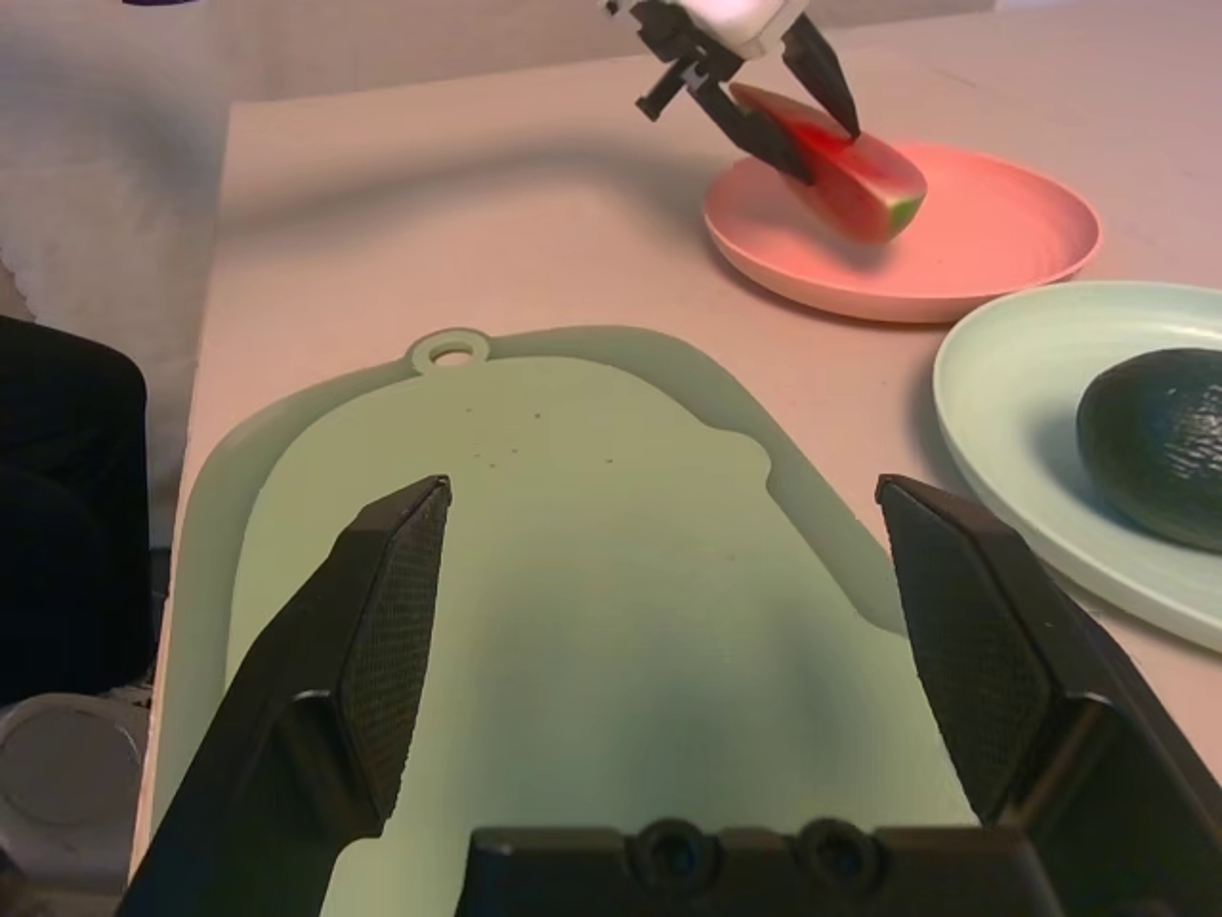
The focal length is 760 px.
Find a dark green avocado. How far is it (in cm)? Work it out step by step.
Location: (1152, 411)
Edge pixels: (1149, 354), (1149, 532)
Apparent size = 532 - 354 = 178 px
Real size ≈ 5.5 cm
Depth = focal length * real size / apparent size = 760 * 5.5 / 178 = 23.5 cm
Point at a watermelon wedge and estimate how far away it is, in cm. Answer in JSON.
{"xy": [867, 191], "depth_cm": 34.4}
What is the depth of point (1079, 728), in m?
0.076
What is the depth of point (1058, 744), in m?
0.078
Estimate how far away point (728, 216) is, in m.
0.397
